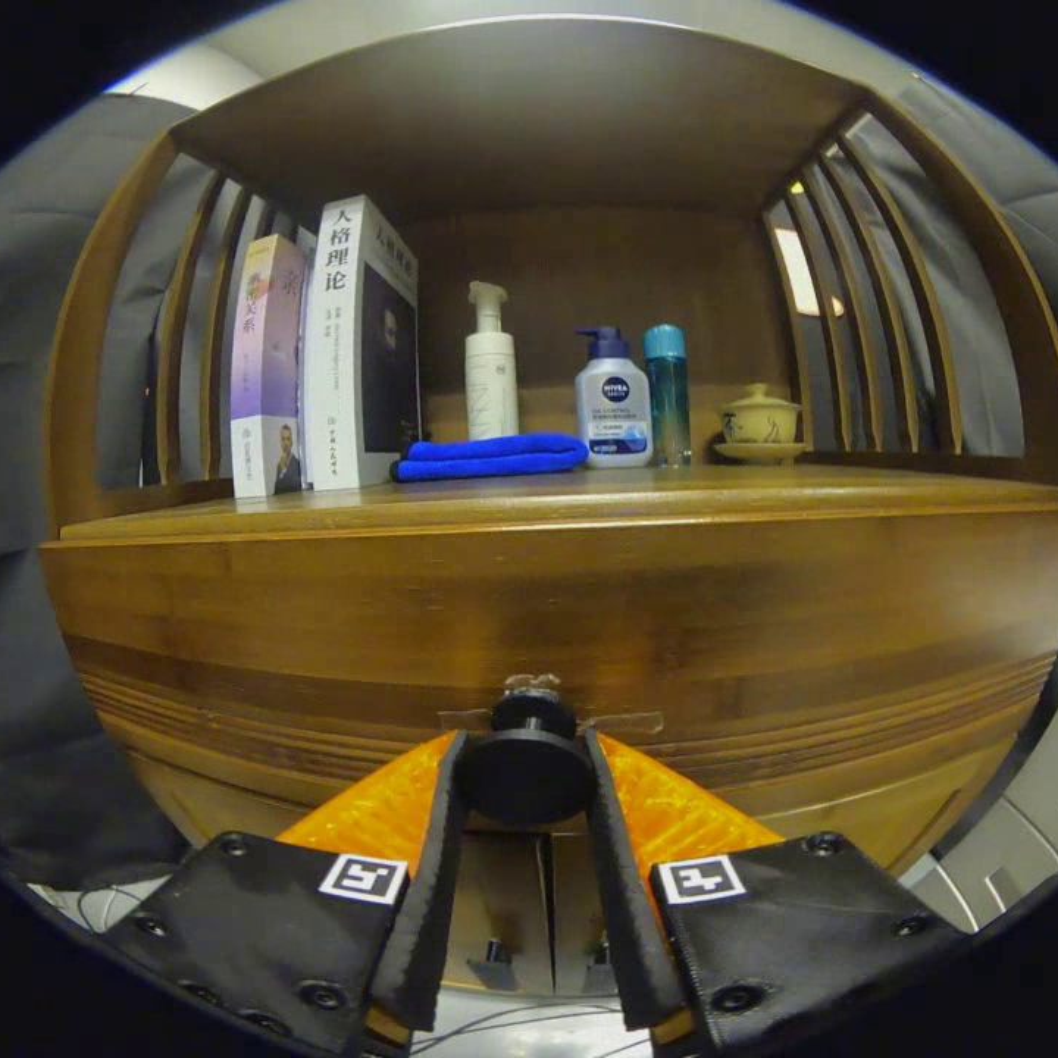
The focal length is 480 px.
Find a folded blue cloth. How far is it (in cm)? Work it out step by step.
Position in the image: (490, 454)
Endpoints: (395, 463), (587, 451)
Span in the image = √((587 − 395)² + (463 − 451)²) = 192 px
Real span ≈ 13.9 cm
Distance = focal length × real span / span in the image = 480 × 13.9 / 192 = 34.8 cm
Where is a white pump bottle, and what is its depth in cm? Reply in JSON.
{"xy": [490, 368], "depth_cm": 38.0}
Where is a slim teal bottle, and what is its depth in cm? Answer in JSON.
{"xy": [667, 390], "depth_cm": 38.5}
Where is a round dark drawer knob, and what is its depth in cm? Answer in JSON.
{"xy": [526, 772], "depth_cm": 11.5}
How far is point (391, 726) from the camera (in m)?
0.15
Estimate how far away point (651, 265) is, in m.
0.44
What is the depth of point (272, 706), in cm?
15.8
